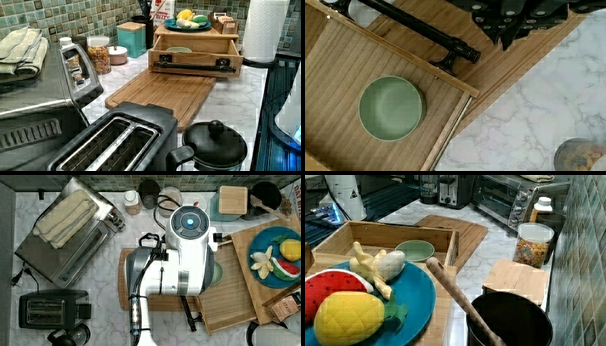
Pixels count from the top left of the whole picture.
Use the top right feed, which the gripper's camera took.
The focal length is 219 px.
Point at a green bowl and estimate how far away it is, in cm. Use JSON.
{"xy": [391, 107], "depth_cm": 43.0}
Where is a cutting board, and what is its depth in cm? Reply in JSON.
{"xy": [490, 64], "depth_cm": 44.0}
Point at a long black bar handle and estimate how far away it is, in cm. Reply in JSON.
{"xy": [422, 27], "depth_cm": 38.1}
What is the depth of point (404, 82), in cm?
41.9
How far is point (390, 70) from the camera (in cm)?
44.7
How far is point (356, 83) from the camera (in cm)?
45.3
